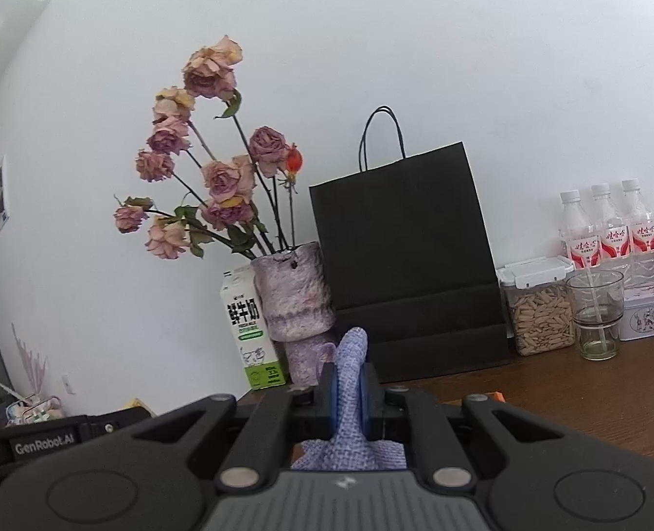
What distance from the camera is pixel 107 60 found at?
0.836 meters

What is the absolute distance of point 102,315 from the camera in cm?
99.2

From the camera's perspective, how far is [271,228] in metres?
0.605

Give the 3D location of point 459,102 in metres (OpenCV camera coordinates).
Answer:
(0.221, -0.281, 0.542)

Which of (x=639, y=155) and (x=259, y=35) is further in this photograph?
(x=259, y=35)

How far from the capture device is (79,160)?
93.3cm

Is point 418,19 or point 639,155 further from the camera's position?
point 418,19

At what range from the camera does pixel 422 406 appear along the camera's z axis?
3.33 inches

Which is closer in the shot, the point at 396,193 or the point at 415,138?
the point at 396,193

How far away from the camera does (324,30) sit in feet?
1.981

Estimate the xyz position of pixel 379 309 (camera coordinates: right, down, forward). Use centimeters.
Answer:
(7.9, 6.6, 53.9)

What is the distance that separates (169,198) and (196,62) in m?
0.491

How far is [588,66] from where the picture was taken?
1.440 feet

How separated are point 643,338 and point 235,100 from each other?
65.8cm

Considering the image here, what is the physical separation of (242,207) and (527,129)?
18.74 inches

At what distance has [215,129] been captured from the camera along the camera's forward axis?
0.725 meters

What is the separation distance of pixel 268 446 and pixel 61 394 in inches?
71.40

